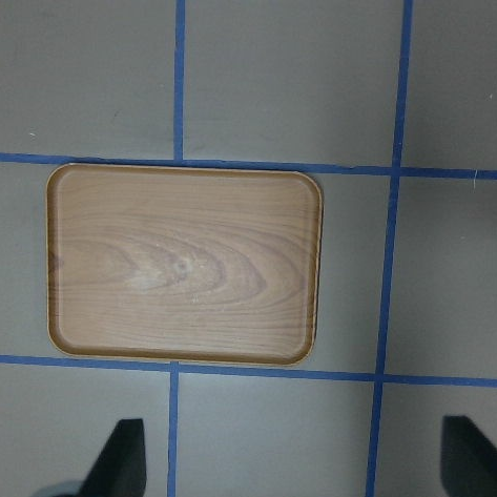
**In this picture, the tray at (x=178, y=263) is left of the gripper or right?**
Aligning the TCP with the tray requires a shift to the left.

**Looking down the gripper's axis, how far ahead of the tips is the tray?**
The tray lies ahead of the gripper tips, along the gripper axis, by 40.0cm.

